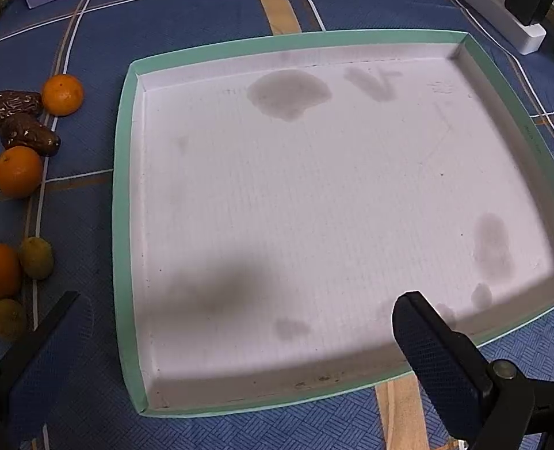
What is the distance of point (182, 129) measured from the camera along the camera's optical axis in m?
0.227

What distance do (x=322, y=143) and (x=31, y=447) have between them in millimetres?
269

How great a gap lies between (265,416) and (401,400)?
0.073m

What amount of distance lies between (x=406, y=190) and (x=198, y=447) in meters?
0.190

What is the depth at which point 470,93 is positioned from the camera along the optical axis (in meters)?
0.250

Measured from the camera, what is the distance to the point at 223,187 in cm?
21.0

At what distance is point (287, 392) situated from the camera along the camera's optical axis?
166 mm

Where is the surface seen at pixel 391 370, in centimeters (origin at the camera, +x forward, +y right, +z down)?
(16.9, 6.2, 7.7)

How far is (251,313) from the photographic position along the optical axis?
182 millimetres

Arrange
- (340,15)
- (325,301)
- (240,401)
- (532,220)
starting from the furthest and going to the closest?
(340,15) → (532,220) → (325,301) → (240,401)

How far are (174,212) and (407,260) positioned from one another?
0.140 metres

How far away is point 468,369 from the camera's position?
70 millimetres

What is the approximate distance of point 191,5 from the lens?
0.284 meters

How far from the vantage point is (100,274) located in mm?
188

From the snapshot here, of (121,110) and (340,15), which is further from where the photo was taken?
(340,15)

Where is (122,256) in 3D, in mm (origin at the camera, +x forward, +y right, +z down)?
(169, -78, 18)

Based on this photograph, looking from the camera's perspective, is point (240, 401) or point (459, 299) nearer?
point (240, 401)

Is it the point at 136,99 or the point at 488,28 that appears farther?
the point at 488,28

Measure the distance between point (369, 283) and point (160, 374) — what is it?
0.122m

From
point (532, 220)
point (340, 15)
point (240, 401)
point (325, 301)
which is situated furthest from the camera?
point (340, 15)

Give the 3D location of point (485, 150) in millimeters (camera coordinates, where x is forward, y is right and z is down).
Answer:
(228, 158, -51)

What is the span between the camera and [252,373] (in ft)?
0.558
